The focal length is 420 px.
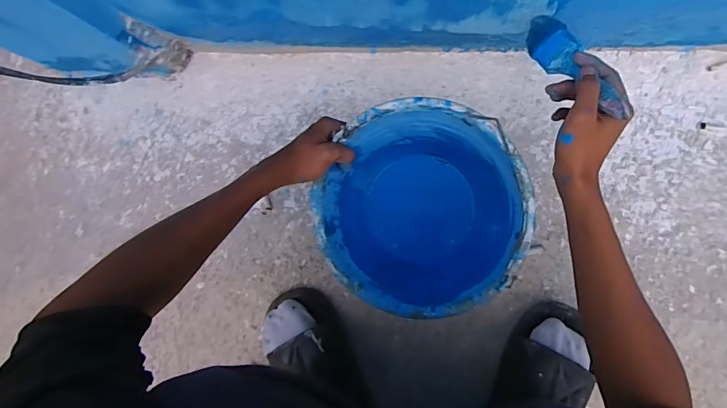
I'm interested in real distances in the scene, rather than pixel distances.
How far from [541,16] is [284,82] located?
0.376 meters

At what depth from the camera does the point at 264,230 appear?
67.0cm

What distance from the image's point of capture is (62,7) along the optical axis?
0.498 metres

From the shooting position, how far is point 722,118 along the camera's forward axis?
1.914 feet

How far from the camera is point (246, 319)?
2.219ft

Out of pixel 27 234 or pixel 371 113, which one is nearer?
pixel 371 113

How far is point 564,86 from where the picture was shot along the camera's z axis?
0.467 metres

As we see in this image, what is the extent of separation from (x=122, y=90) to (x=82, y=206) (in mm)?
210

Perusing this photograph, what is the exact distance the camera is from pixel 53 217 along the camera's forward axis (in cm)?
72.0

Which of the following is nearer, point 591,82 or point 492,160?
point 591,82

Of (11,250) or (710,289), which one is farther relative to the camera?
(11,250)

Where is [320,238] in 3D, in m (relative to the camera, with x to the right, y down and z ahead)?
(-0.051, 0.041, 0.495)

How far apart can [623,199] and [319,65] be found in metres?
0.493

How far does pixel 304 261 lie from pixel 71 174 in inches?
17.26

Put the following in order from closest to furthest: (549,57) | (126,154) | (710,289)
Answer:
1. (549,57)
2. (710,289)
3. (126,154)

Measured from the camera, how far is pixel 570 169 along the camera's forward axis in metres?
0.437

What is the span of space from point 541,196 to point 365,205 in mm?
259

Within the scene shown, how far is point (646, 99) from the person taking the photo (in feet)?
1.961

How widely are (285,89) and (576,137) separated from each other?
1.396 ft

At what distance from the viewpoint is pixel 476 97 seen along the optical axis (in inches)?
24.73

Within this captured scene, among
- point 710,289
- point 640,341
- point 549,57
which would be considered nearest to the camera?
point 640,341

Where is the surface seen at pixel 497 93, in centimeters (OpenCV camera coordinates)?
(19.9, -16.5, 61.7)

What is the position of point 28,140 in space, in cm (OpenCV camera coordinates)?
(-58.3, -11.0, 72.4)
